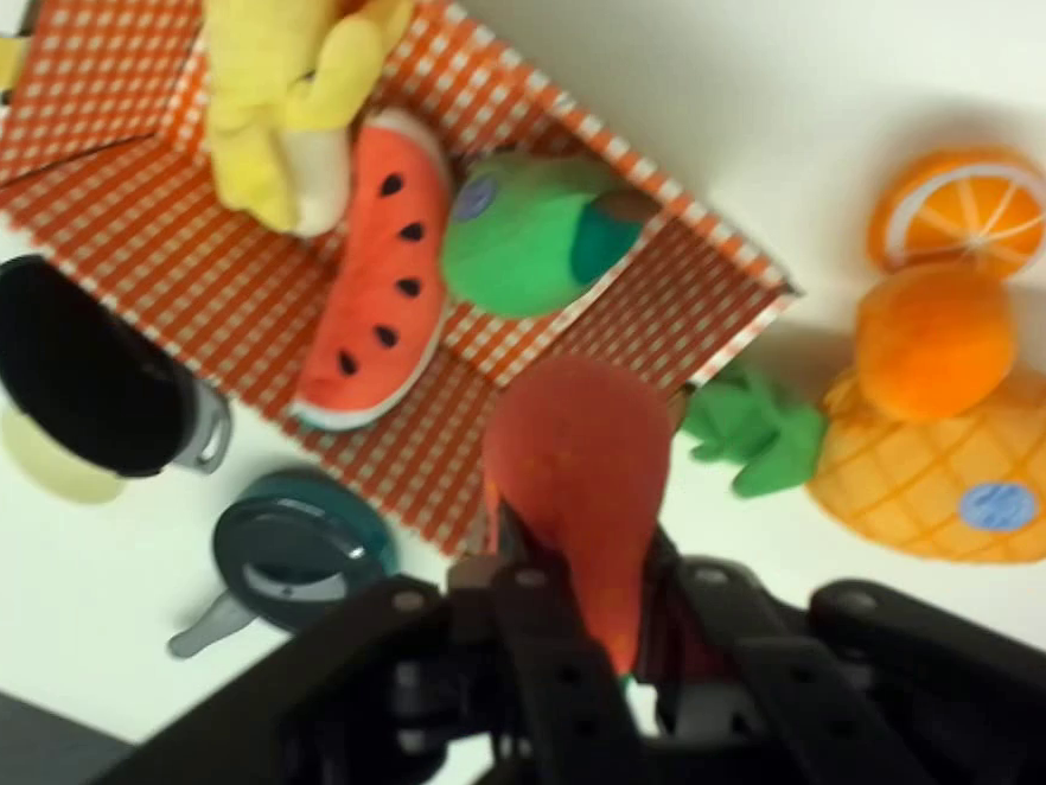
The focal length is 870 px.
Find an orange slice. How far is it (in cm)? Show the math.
Position in the image: (965, 221)
Opposite edges: (957, 253), (964, 147)
Apparent span = √((964 − 957)² + (253 − 147)²) = 106 px
Actual span ≈ 3.7 cm
Distance from the camera = focal length × actual span ÷ apparent span = 870 × 3.7 ÷ 106 = 30.4 cm
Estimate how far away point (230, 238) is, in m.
0.410
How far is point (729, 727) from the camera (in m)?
0.103
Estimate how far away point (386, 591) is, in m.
0.121
